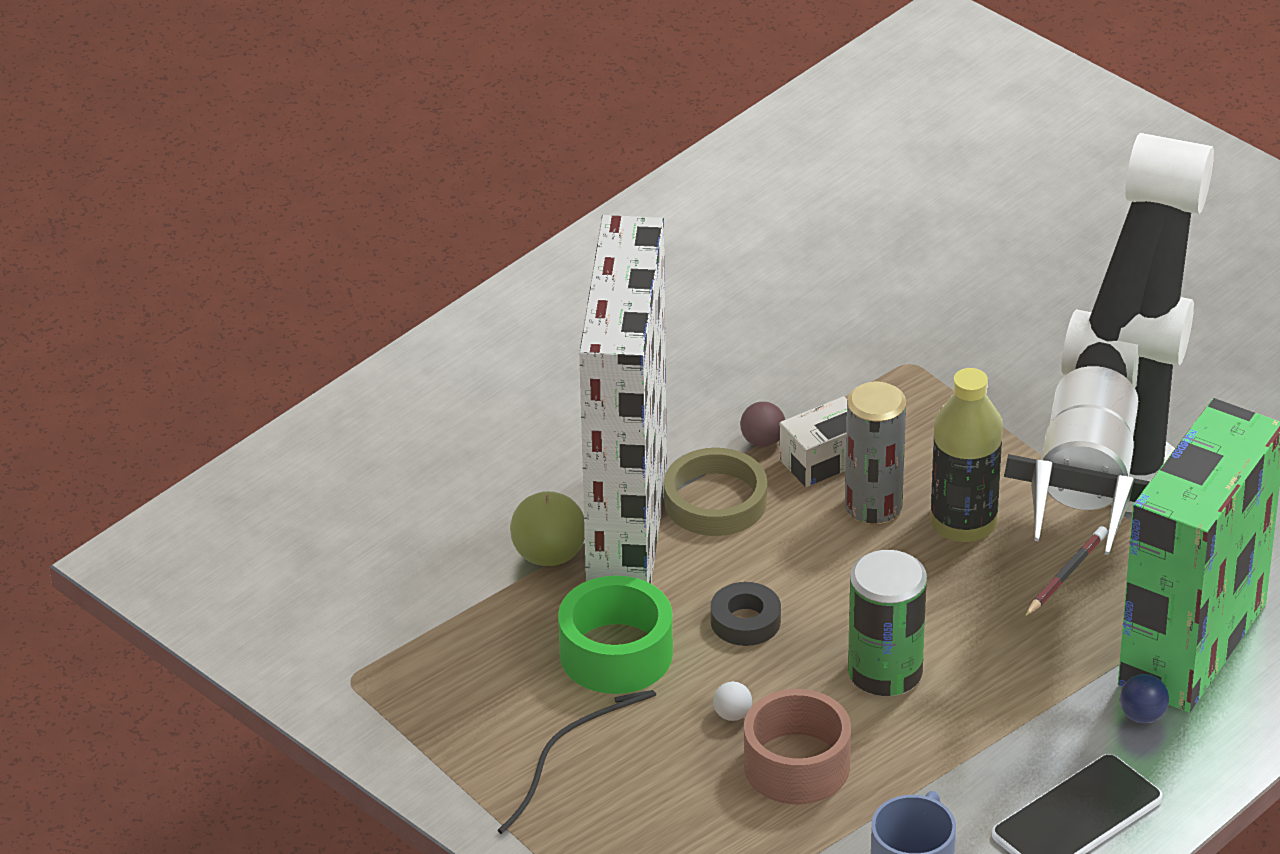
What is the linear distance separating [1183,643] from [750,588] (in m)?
0.40

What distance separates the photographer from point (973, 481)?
383.8 cm

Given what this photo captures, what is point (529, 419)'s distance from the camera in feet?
13.20

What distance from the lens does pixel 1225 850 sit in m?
4.45

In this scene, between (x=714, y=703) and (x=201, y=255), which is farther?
(x=201, y=255)

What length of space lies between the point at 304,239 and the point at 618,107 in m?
0.47

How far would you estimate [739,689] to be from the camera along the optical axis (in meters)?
3.70

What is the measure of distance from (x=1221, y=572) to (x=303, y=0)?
2.28 m

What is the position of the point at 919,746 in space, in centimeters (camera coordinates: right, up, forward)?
(24.2, -27.7, 369.2)

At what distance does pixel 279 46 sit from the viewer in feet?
18.18

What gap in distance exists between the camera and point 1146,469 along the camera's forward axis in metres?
3.89

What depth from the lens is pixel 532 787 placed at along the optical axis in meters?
3.65

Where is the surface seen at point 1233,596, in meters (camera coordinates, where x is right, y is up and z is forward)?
(0.517, -0.148, 3.714)

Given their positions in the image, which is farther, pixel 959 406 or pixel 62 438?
pixel 62 438

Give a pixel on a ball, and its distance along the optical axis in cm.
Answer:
(761, 424), 395.8 cm

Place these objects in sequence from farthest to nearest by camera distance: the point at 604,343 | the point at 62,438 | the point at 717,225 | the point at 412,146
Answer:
the point at 412,146 → the point at 62,438 → the point at 717,225 → the point at 604,343

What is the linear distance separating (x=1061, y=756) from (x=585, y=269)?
0.79 metres

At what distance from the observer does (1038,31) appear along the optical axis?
5.54m
